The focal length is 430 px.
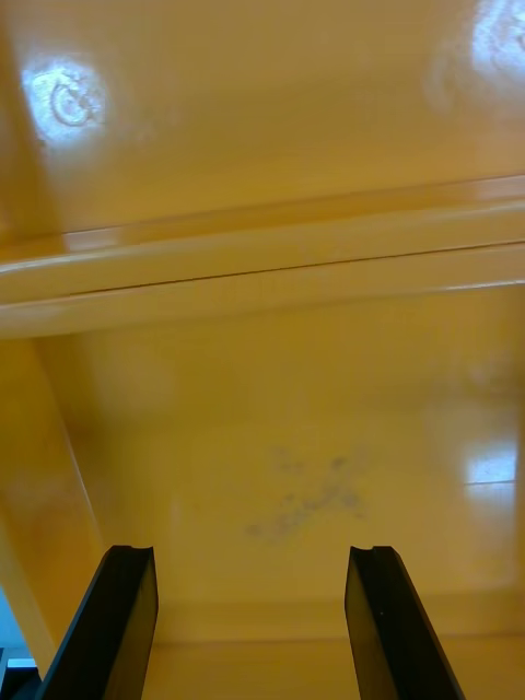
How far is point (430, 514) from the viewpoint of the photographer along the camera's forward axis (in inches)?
10.63

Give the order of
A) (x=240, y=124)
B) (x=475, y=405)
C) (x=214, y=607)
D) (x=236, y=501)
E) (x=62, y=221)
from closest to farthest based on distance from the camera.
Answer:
1. (x=240, y=124)
2. (x=62, y=221)
3. (x=475, y=405)
4. (x=236, y=501)
5. (x=214, y=607)

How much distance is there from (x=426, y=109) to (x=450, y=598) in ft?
0.999

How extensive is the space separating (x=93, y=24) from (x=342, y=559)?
32.5cm

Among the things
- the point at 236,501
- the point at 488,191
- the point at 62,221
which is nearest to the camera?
the point at 488,191

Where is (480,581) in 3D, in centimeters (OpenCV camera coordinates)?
(15.4, 15.7, 28.9)

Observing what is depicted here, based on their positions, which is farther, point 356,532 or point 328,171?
point 356,532

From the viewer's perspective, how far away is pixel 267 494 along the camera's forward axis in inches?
10.61

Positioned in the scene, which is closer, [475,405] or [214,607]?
[475,405]

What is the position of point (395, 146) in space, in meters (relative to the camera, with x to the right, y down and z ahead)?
(0.065, -0.093, 0.196)

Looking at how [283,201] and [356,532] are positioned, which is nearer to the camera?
[283,201]

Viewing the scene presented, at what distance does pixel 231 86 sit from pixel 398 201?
91 millimetres

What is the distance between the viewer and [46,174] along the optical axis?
0.684 feet

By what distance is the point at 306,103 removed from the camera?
19.2 centimetres

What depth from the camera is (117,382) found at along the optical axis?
0.247m

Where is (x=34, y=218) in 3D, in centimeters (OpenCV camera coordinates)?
(-11.0, -6.6, 21.6)

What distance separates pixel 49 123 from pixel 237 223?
0.358 ft

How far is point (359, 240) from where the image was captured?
5.93 inches

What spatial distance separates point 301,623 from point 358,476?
0.134 meters

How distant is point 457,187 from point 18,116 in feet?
0.672

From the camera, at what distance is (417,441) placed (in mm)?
251

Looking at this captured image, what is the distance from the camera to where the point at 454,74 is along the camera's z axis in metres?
0.185

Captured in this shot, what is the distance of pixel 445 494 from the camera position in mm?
264
